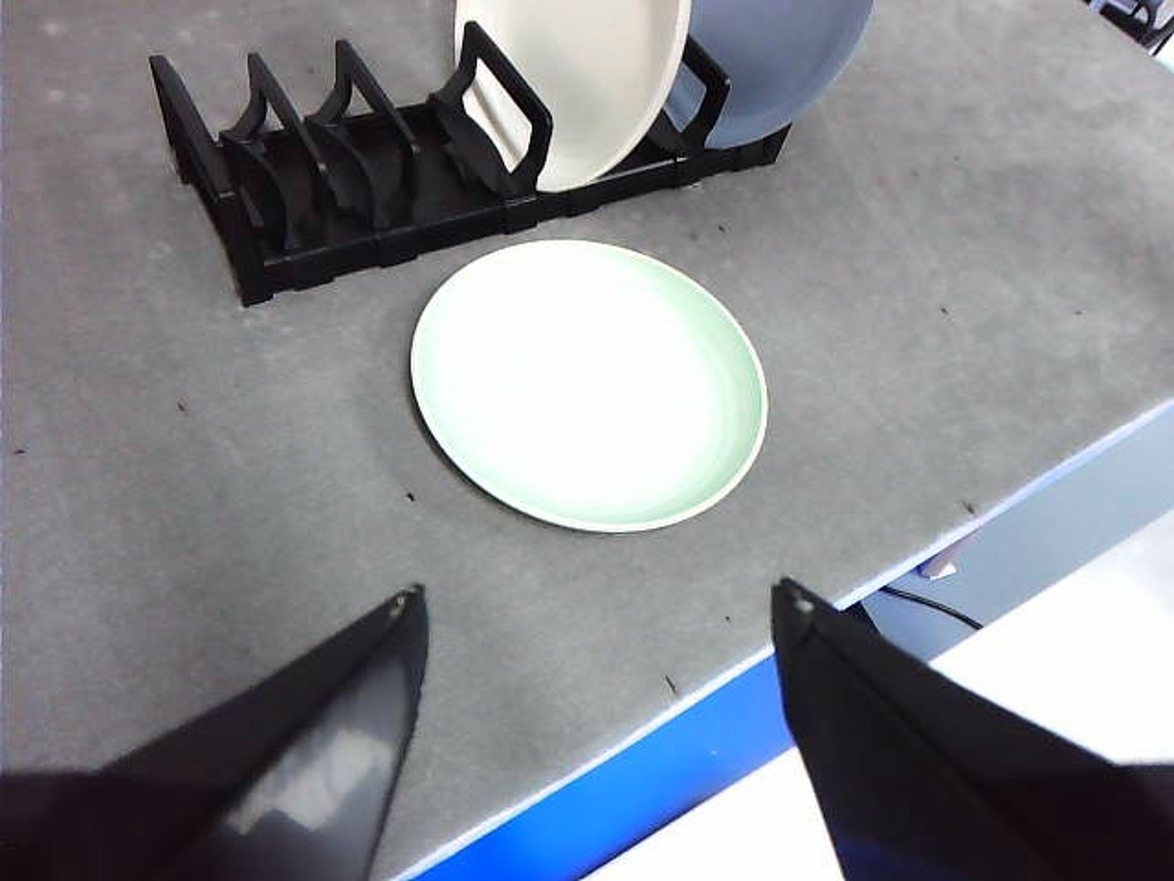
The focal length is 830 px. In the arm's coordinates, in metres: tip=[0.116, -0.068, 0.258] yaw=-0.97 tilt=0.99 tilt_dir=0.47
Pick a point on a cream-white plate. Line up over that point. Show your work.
Cream-white plate: at (593, 390)
Spot straight below the gripper: (480, 874)
Error right in the picture ≈ 0.044 m
Error up in the picture ≈ 0.247 m
Picture right, in the arm's axes = (cos(yaw), sin(yaw)) = (cos(-0.97), sin(-0.97)) = (0.565, -0.825)
Picture up, in the arm's axes = (-sin(yaw), cos(yaw)) = (0.825, 0.565)
Move = error right × picture right + error up × picture up = 0.044 × (0.565, -0.825) + 0.247 × (0.825, 0.565) = (0.229, 0.103) m
New position = tip + move = (0.116, -0.068) + (0.229, 0.103) = (0.345, 0.035) m
Distance to move = √(0.229² + 0.103²) = 0.251 m
Lined up already (within 0.02 m)? 0.251 ≥ 0.02, so no
